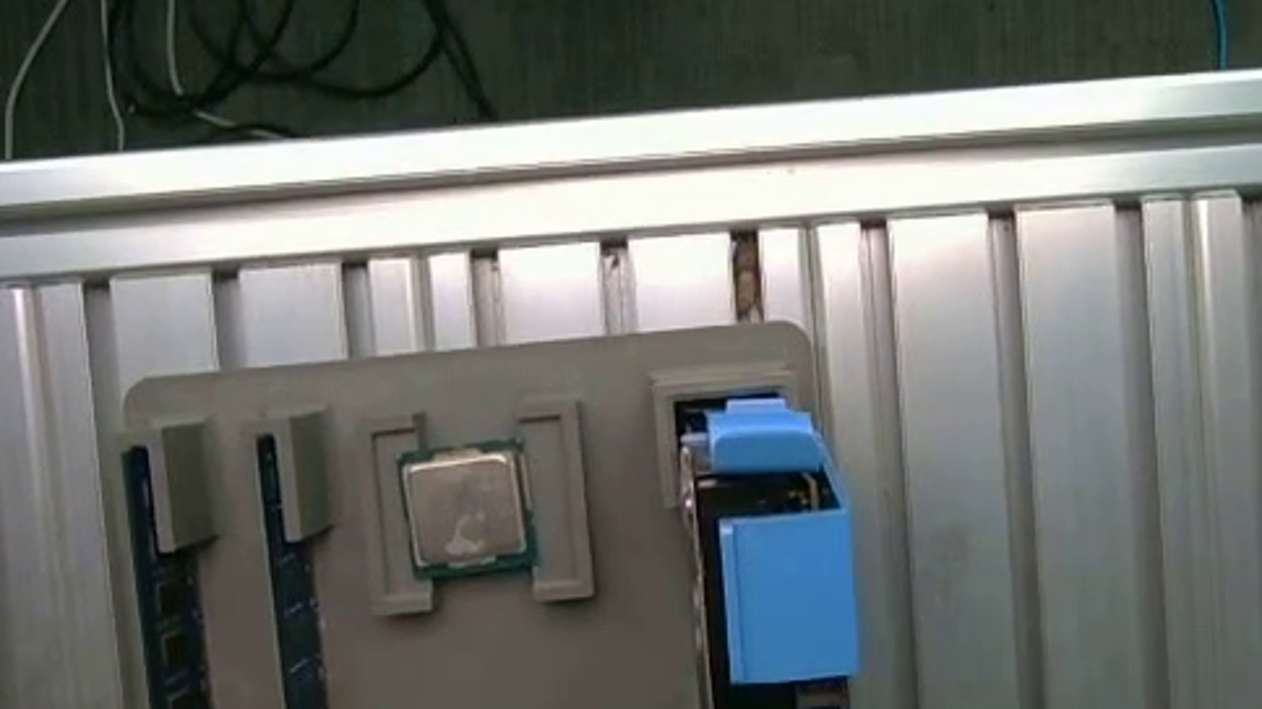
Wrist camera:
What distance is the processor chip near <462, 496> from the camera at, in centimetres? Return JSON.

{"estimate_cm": 29.9}

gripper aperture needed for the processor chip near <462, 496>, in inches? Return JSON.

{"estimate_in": 1.3}

